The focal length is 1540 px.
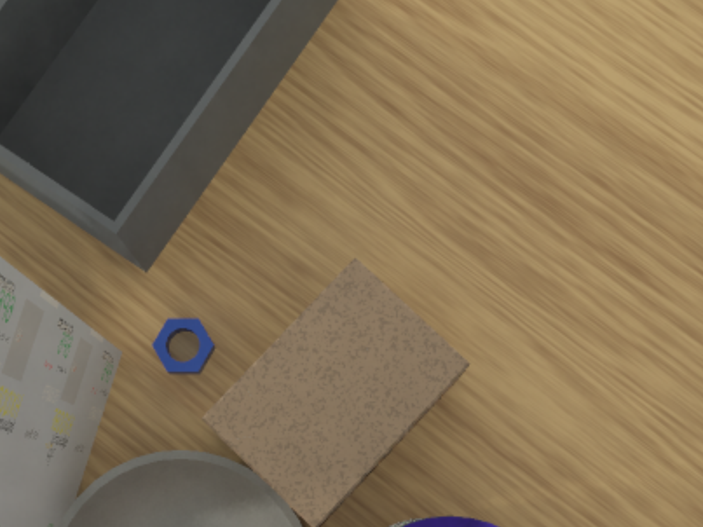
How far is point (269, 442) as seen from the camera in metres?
0.49

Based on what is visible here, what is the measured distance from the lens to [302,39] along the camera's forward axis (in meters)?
0.57

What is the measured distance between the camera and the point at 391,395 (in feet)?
1.62

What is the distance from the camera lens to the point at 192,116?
495 mm

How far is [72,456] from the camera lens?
1.708ft

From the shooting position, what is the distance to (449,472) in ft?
1.82

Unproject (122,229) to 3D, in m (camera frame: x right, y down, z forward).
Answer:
(-0.074, -0.011, 0.493)

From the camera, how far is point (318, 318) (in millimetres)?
499

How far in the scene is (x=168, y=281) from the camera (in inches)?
22.25

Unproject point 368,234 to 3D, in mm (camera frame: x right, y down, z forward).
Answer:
(6, -11, 568)

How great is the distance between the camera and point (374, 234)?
1.865 feet
